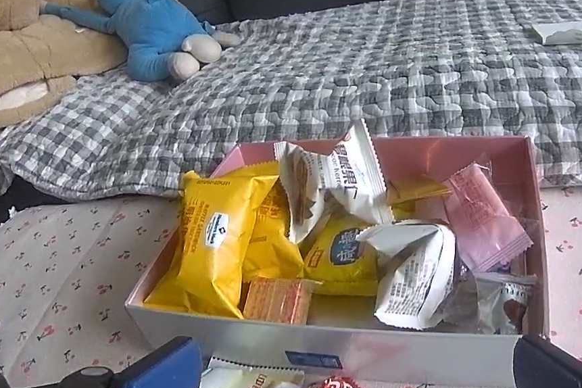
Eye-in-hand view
Question: Quick one: tapping the white packet located at column 347, row 174 to move it nearer the pink snack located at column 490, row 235. right or left side, as seen in the image?
Answer: Left

Question: If a crop mistakenly cut the pink snack out of the photo, which half was removed, right or left?
Answer: Right

